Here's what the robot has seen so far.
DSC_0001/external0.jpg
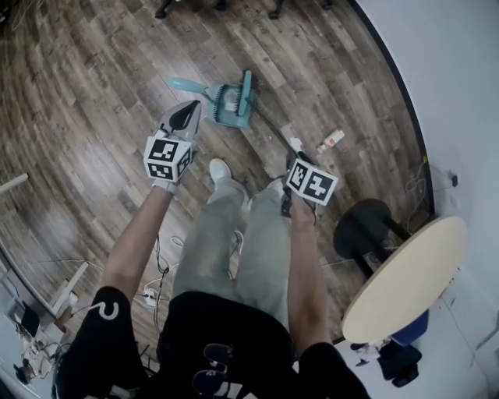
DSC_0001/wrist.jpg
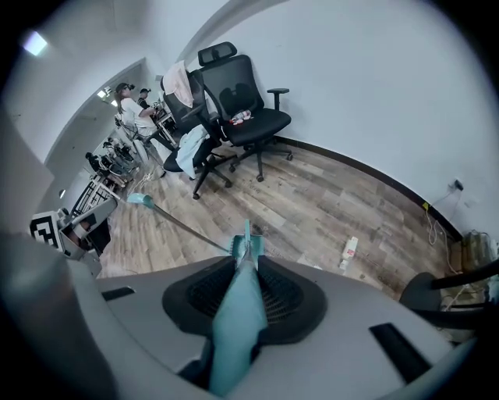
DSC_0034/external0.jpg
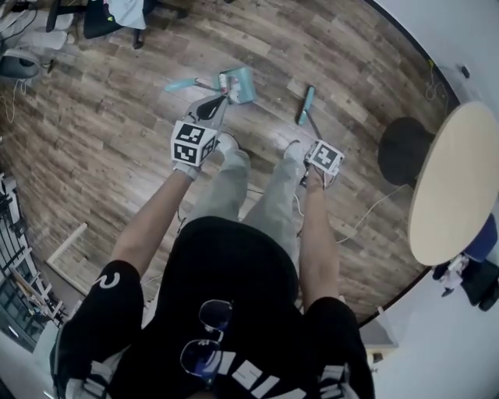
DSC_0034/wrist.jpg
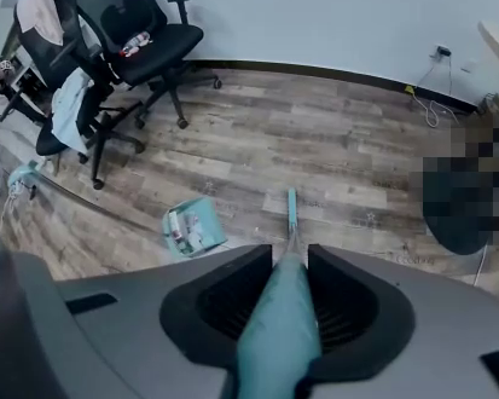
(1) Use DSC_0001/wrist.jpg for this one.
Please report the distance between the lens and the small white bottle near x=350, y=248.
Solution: approximately 54.9 centimeters
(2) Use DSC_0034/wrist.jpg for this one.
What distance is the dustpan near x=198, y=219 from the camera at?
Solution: approximately 90.4 centimeters
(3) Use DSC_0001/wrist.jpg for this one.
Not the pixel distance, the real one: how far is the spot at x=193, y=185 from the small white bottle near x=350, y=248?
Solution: approximately 160.5 centimeters
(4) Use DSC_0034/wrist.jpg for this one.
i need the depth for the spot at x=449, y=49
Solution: approximately 40.2 centimeters
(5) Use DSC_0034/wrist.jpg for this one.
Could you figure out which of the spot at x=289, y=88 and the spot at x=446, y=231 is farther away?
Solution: the spot at x=289, y=88
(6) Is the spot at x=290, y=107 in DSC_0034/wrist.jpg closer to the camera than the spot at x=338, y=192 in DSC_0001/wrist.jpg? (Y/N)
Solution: N
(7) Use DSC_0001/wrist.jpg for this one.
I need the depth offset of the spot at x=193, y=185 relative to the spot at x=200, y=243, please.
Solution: approximately 47.5 centimeters
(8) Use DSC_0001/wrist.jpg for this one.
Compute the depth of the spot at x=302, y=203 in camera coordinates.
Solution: approximately 84.6 centimeters
